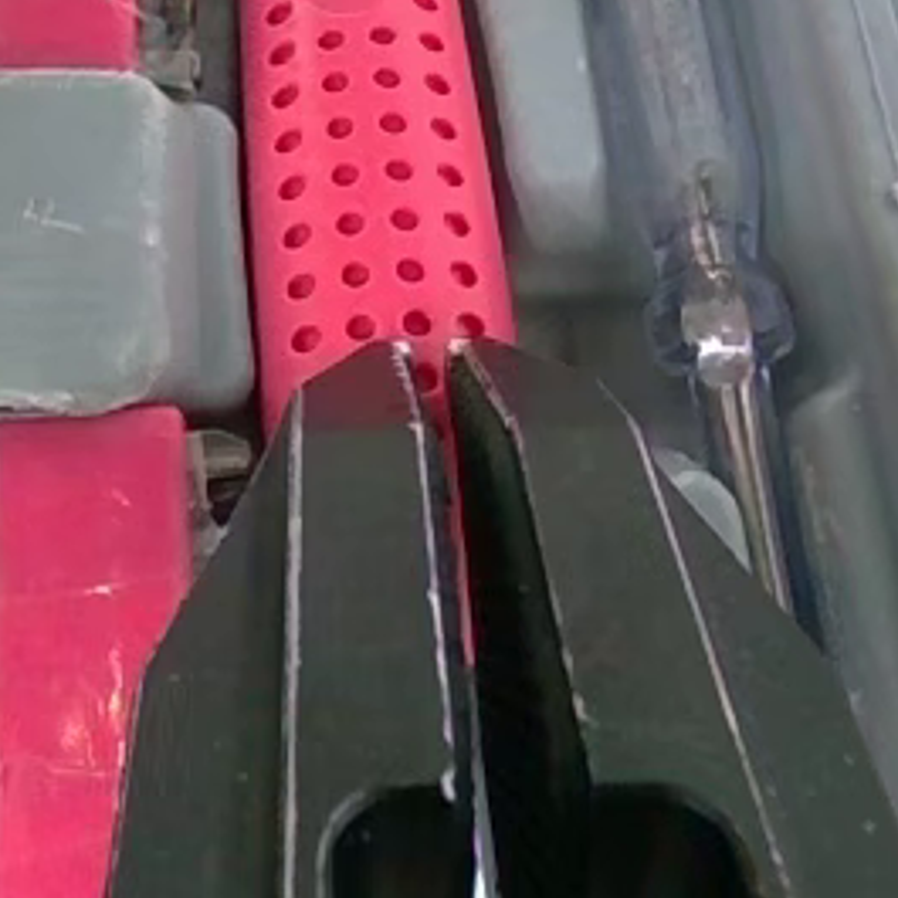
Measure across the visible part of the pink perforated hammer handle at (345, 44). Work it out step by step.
Actual size: about 2.0 cm
Opposite edges: (241, 52), (461, 36)
Apparent size = sqrt((461 - 241)^2 + (52 - 36)^2) = 221 px
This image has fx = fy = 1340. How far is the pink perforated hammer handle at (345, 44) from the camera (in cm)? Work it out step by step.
Distance = focal length * actual size / apparent size = 1340 * 2.0 / 221 = 12.1 cm
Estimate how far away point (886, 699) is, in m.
0.098
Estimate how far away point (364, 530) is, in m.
0.069
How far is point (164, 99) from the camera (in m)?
0.113
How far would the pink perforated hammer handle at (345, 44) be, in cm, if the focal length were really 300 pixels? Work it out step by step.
Distance = focal length * actual size / apparent size = 300 * 2.0 / 221 = 2.7 cm
